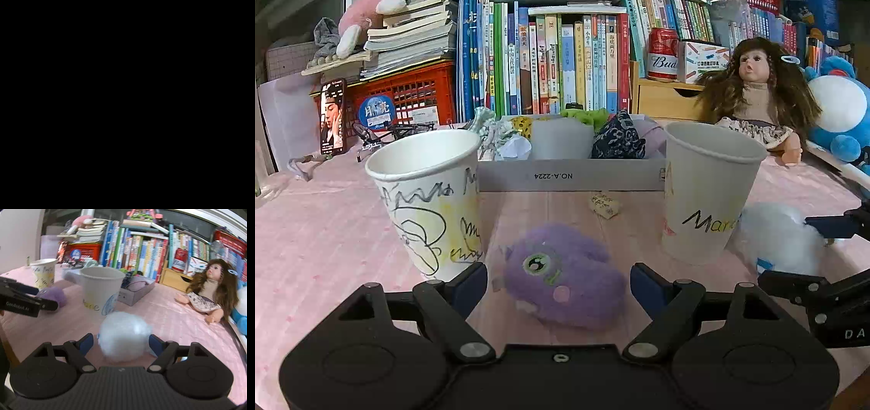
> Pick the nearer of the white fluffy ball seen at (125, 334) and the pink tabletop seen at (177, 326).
the white fluffy ball
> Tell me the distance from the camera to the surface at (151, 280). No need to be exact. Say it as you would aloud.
forty-five centimetres
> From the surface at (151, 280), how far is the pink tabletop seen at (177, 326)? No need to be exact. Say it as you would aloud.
twenty-six centimetres
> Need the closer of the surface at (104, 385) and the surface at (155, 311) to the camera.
the surface at (104, 385)
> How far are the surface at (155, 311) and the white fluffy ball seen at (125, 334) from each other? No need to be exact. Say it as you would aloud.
seventeen centimetres
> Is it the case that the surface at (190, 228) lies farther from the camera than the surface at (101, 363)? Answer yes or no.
yes
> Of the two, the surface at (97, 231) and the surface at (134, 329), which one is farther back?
the surface at (97, 231)
